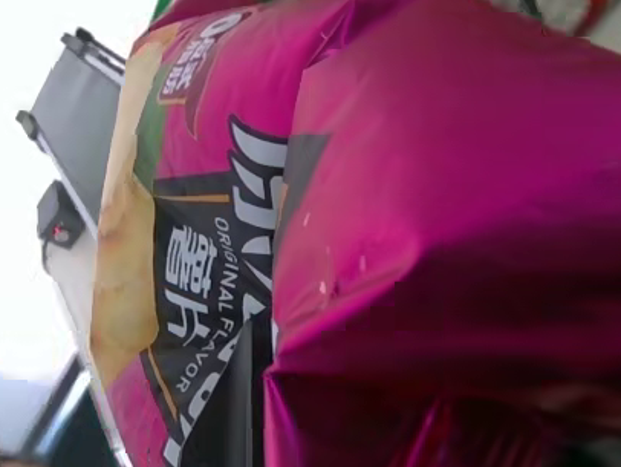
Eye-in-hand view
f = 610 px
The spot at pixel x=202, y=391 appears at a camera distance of 4.5 inches.
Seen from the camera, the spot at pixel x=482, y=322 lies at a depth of 2.3 inches.
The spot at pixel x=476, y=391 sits 2.4 inches from the camera.
